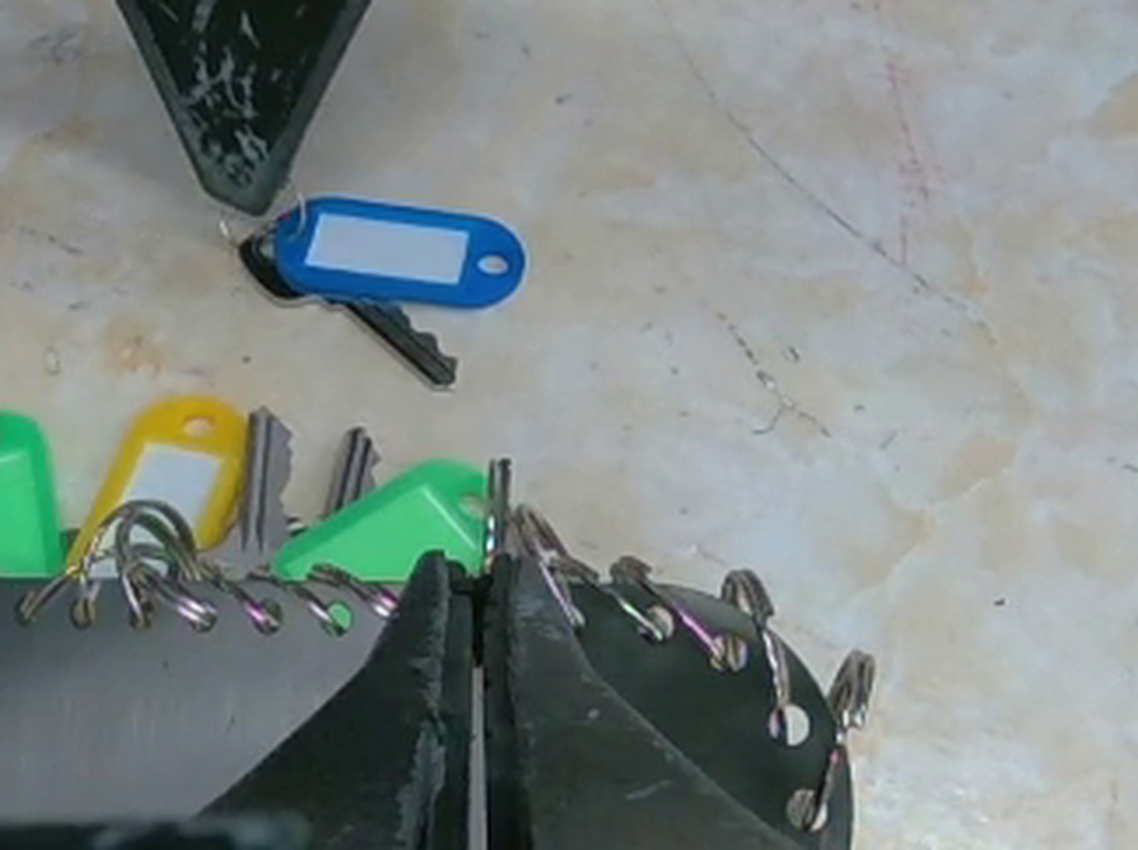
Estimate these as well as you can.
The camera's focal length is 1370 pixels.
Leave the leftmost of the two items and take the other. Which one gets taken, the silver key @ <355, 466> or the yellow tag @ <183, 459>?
the silver key
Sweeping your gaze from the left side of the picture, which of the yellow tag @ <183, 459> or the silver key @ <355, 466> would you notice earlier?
the yellow tag
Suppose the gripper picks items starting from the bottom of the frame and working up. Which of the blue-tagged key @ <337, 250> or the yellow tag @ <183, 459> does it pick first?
the yellow tag
